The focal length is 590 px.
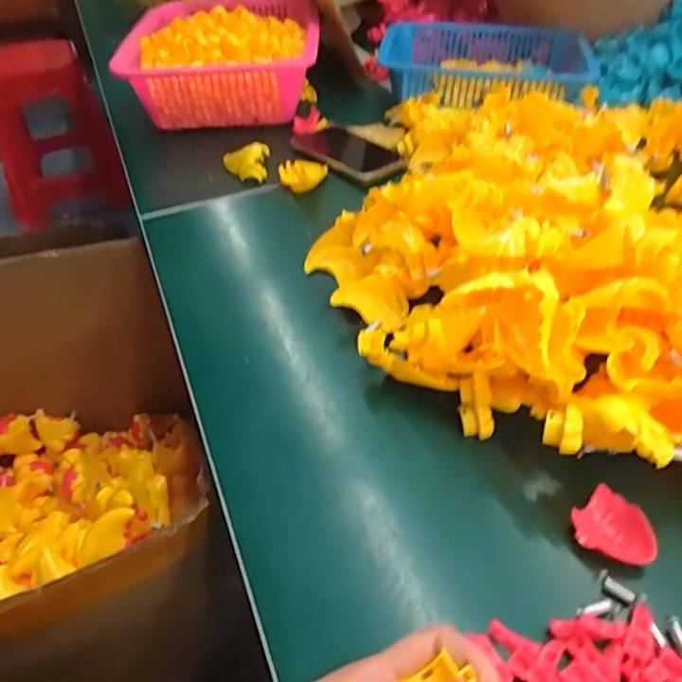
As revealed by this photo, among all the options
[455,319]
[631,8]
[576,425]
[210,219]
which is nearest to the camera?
[576,425]

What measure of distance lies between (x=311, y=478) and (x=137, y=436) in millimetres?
376

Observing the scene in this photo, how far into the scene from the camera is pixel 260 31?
0.783 meters

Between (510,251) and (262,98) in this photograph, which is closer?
(510,251)

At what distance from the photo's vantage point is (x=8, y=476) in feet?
2.611

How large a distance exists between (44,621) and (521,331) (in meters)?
0.371

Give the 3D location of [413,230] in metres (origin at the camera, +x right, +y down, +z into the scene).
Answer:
(0.064, -0.097, 0.515)

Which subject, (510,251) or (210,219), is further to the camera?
(210,219)

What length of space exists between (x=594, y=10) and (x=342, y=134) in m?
0.390

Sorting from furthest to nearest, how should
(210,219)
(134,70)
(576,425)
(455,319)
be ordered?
(134,70)
(210,219)
(455,319)
(576,425)

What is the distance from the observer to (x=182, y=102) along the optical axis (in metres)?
0.747

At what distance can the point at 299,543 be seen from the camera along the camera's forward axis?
1.870ft

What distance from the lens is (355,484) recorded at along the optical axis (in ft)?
1.832

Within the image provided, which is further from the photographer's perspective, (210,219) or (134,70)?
(134,70)

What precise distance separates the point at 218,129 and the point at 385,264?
407 millimetres

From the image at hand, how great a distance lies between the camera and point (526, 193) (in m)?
0.474

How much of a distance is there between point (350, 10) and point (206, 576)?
92.5 cm

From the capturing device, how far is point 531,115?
0.659 meters

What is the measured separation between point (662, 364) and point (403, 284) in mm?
200

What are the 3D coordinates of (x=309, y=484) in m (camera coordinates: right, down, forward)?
(-0.030, 0.137, 0.558)

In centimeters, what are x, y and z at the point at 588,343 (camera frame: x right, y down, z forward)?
(16.2, 0.2, 38.3)

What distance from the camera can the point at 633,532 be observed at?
1.119ft

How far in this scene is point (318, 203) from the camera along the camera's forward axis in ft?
2.171
